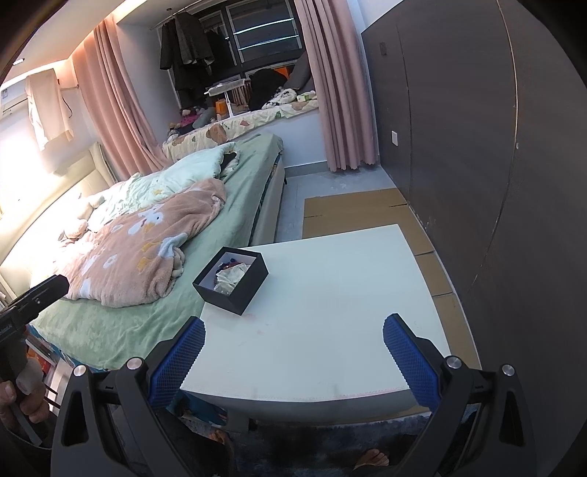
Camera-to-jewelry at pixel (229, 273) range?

Roughly 43.4 cm from the viewpoint.

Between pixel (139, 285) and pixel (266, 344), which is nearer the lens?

Closer: pixel (266, 344)

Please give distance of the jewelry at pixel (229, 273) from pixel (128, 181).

It comes to 147.3 cm.

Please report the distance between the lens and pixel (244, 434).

Around 55.1 cm.

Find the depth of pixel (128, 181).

I'd estimate 126.5 cm.

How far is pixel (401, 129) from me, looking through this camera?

Around 108.8 cm.

